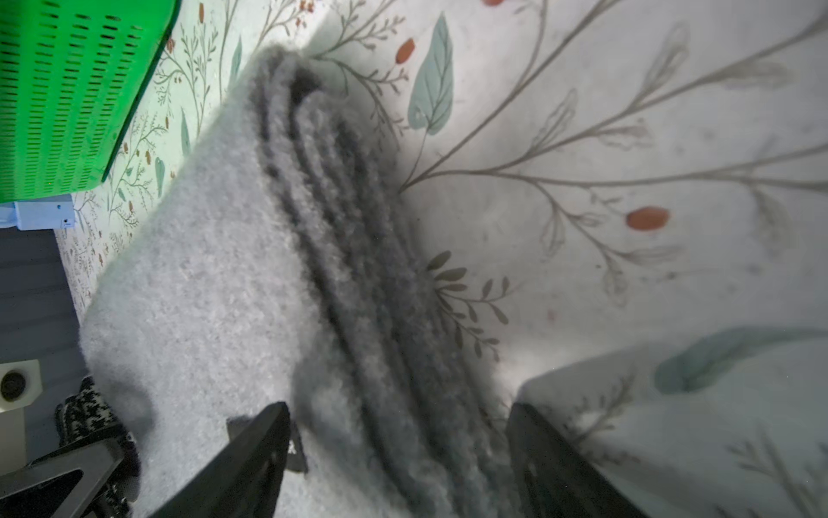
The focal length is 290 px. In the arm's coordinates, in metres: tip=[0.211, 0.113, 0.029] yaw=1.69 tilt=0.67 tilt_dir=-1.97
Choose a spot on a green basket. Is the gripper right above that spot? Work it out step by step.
Green basket: at (79, 49)
Spot straight below the gripper: (405, 420)
Offset right in the picture: about -0.220 m
Offset up in the picture: about 0.150 m
Picture right, in the arm's axes = (cos(yaw), sin(yaw)) = (cos(1.69), sin(1.69)) = (-0.119, 0.993)
Picture up, in the arm's axes = (-sin(yaw), cos(yaw)) = (-0.993, -0.119)
Move = offset right * picture right + offset up * picture up = -0.220 * (-0.119, 0.993) + 0.150 * (-0.993, -0.119) = (-0.123, -0.236) m
Target = tip + move = (0.211, 0.113) + (-0.123, -0.236) = (0.088, -0.123) m
Length of the move = sqrt((-0.123)^2 + (-0.236)^2) = 0.266 m
Lined up (within 0.02 m)? 0.266 >= 0.02, so no
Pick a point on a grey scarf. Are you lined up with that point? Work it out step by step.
Grey scarf: at (265, 295)
Spot straight below the gripper: (405, 420)
Offset right in the picture: about -0.043 m
Offset up in the picture: about 0.036 m
Picture right, in the arm's axes = (cos(yaw), sin(yaw)) = (cos(1.69), sin(1.69)) = (-0.119, 0.993)
Picture up, in the arm's axes = (-sin(yaw), cos(yaw)) = (-0.993, -0.119)
Move = offset right * picture right + offset up * picture up = -0.043 * (-0.119, 0.993) + 0.036 * (-0.993, -0.119) = (-0.031, -0.047) m
Target = tip + move = (0.211, 0.113) + (-0.031, -0.047) = (0.180, 0.066) m
Length of the move = sqrt((-0.031)^2 + (-0.047)^2) = 0.056 m
Lined up (within 0.02 m)? 0.056 >= 0.02, so no
